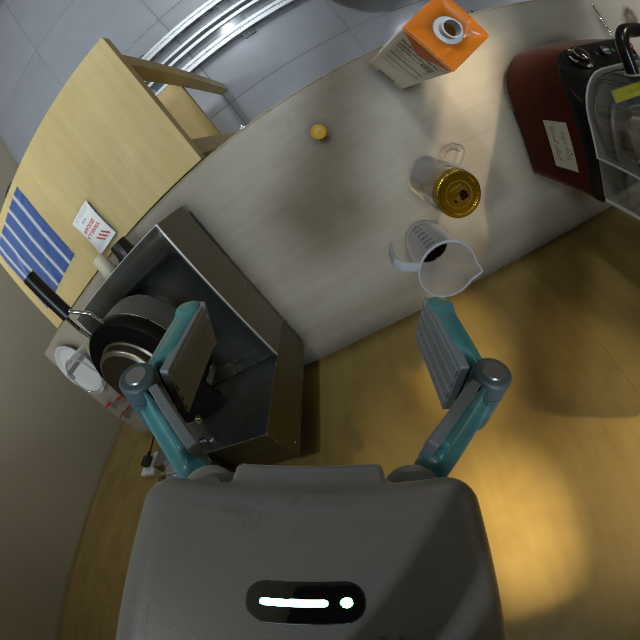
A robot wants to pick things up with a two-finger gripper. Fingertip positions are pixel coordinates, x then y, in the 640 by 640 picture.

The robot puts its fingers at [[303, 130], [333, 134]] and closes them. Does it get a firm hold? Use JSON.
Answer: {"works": true}

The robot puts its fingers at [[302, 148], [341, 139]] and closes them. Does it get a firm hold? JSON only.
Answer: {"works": false, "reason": "slips"}

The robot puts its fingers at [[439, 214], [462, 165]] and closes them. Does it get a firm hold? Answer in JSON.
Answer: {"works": true}

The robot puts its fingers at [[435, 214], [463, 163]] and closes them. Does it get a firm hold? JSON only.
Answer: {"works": true}

